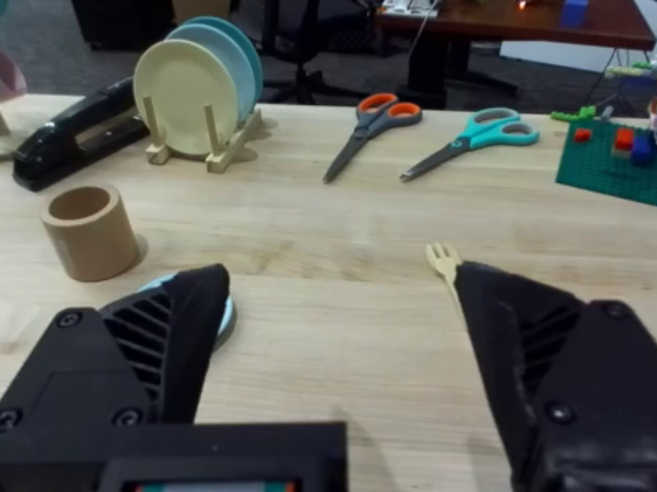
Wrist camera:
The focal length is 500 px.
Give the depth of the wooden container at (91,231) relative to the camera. 37.6 centimeters
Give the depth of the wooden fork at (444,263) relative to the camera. 41.2 centimeters
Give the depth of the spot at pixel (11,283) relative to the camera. 40.2 centimeters
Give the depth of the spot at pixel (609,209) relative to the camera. 47.8 centimeters
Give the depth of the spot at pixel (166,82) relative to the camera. 50.0 centimeters
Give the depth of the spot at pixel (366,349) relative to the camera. 35.5 centimeters
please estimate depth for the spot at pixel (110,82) 245.0 centimeters
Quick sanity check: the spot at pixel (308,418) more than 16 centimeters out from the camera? yes
